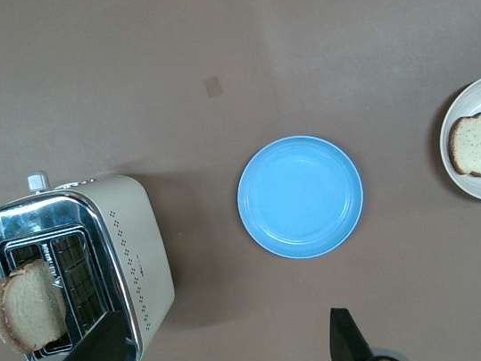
the slice seen at (28, 306) separation from fingertips:
0.35 metres
